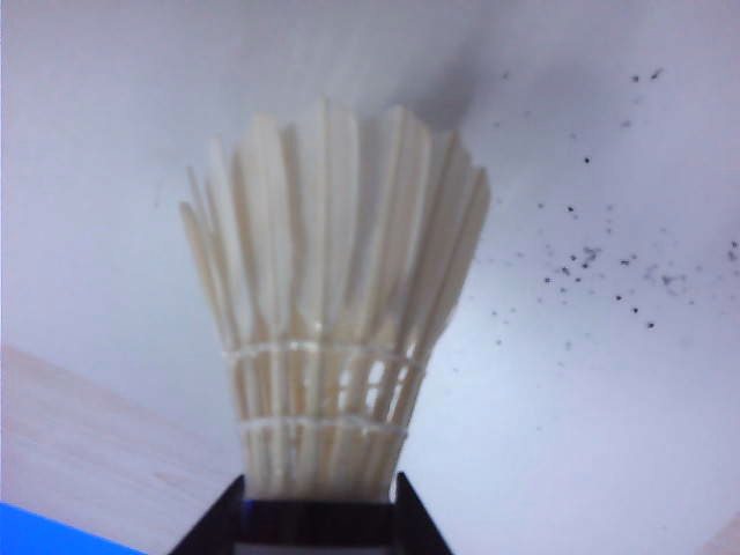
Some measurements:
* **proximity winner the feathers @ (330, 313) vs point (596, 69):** The feathers @ (330, 313)
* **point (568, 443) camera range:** 17.0 centimeters
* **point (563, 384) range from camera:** 16.1 centimeters
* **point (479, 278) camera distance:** 14.8 centimeters
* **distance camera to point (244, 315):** 8.5 centimeters
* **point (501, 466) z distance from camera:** 17.4 centimeters
